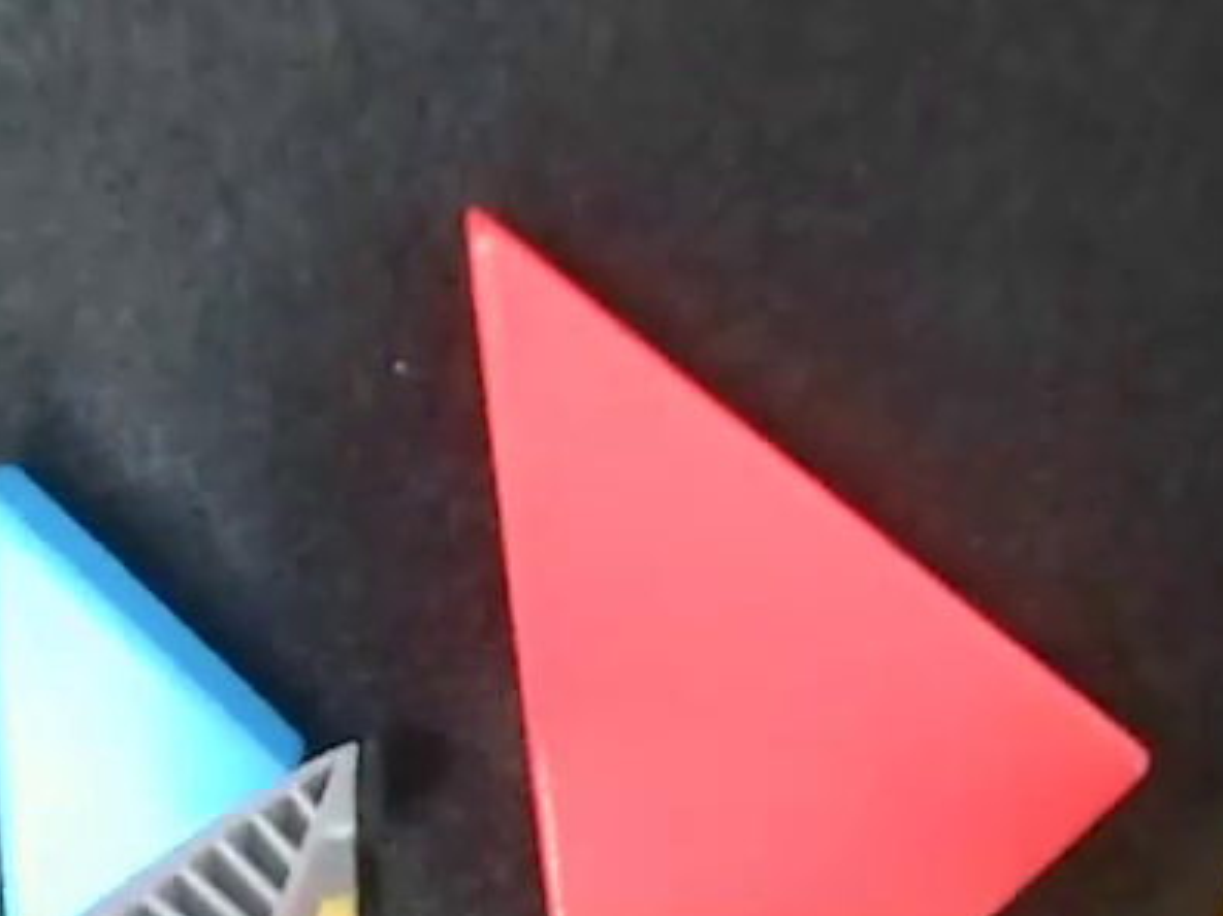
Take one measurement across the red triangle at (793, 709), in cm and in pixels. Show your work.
Physical size ≈ 4.3 cm
Endpoints: (524, 743), (1062, 677)
Size in the image = √((1062 - 524)² + (743 - 677)²) = 542 px
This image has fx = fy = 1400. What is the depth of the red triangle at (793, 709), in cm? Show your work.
Depth = focal length · physical size / size in the image = 1400 · 4.3 / 542 = 11.1 cm
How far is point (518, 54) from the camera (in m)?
0.102
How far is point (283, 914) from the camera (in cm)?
10.0
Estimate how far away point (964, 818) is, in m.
0.115
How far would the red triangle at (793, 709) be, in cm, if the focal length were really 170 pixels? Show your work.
Depth = focal length · physical size / size in the image = 170 · 4.3 / 542 = 1.3 cm
